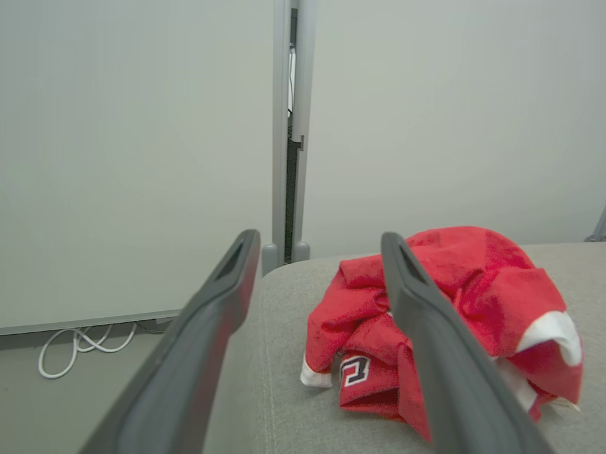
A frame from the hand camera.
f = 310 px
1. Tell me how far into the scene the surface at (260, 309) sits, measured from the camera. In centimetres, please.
Roughly 41.3 cm.
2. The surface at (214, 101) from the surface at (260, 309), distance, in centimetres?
Somewhere around 41.4 cm.
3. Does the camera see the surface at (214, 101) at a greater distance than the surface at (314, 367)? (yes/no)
yes
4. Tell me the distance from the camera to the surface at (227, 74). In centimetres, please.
58.7 cm, roughly.
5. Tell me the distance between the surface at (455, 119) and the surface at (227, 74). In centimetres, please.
It comes to 53.2 cm.
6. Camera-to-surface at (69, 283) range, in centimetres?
Close to 69.0 cm.
